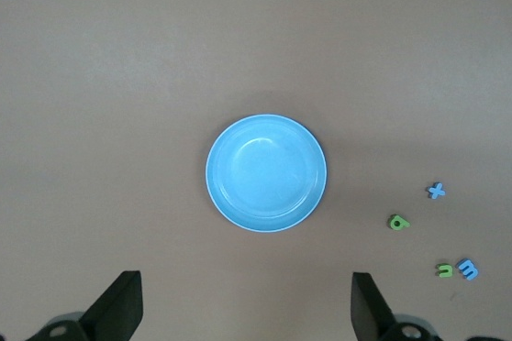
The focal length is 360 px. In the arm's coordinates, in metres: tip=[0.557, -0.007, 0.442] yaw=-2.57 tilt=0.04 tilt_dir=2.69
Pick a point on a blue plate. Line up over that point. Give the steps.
Blue plate: at (267, 170)
Spot straight below the gripper: (257, 163)
Gap right in the image: about 0.017 m
Gap up in the image: about -0.014 m
Image right, in the arm's axes = (cos(yaw), sin(yaw)) = (cos(-2.57), sin(-2.57)) = (-0.841, -0.541)
Image up, in the arm's axes = (-sin(yaw), cos(yaw)) = (0.541, -0.841)
Move = gap right * image right + gap up * image up = 0.017 * (-0.841, -0.541) + (-0.014) * (0.541, -0.841) = (-0.022, 0.003) m
New position = tip + move = (0.557, -0.007) + (-0.022, 0.003) = (0.535, -0.004) m
Distance to move = sqrt((-0.022)^2 + 0.003^2) = 0.022 m
Lined up before moving (within 0.02 m)? 0.022 >= 0.02, so no
